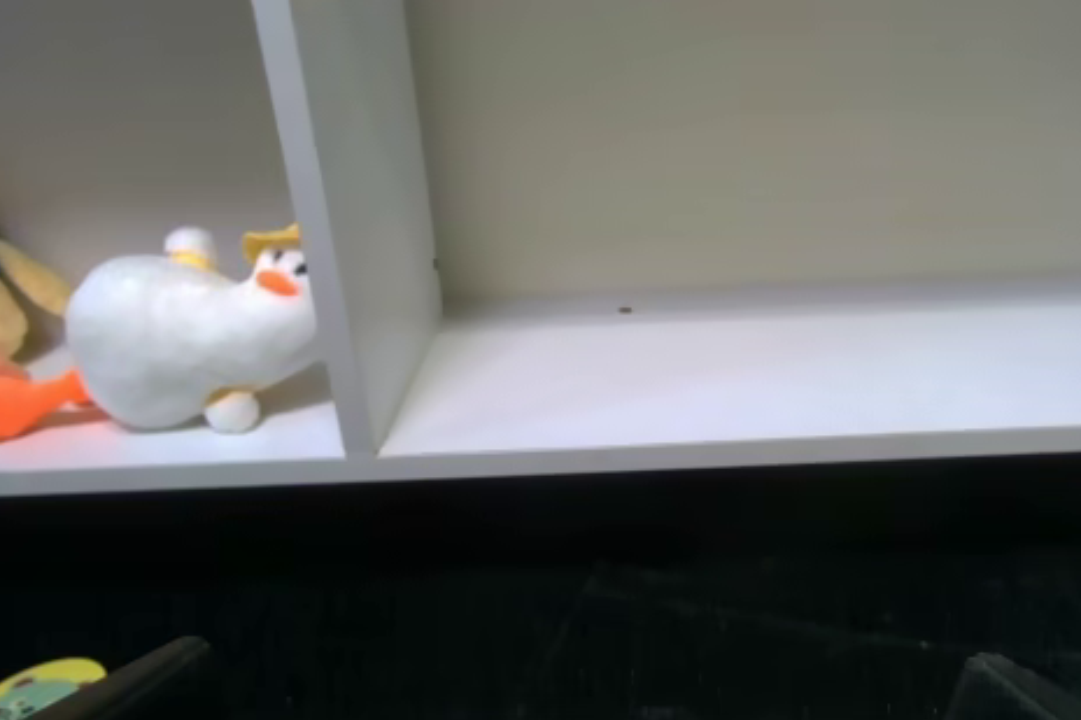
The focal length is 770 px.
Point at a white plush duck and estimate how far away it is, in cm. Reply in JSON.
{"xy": [185, 336], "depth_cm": 31.6}
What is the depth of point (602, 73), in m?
0.41
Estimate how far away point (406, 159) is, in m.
0.39
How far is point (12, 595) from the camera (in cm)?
38.8
